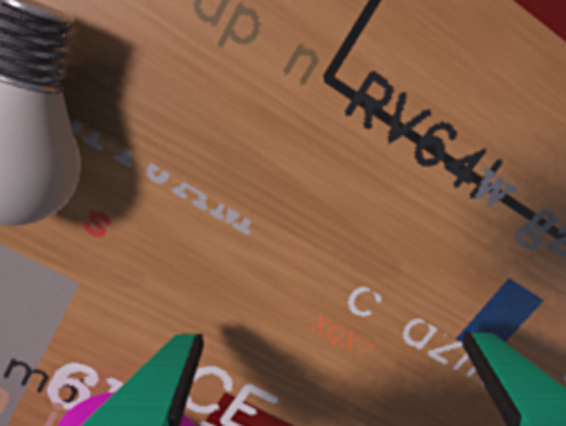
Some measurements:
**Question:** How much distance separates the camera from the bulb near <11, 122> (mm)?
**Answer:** 113 mm.

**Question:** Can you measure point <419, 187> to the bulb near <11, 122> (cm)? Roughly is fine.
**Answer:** 10 cm.

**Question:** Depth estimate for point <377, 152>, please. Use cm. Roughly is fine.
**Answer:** 14 cm.

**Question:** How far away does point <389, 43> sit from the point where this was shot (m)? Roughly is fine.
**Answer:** 0.13 m.

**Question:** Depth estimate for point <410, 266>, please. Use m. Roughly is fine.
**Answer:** 0.15 m.

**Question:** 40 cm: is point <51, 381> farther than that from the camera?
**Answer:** No.

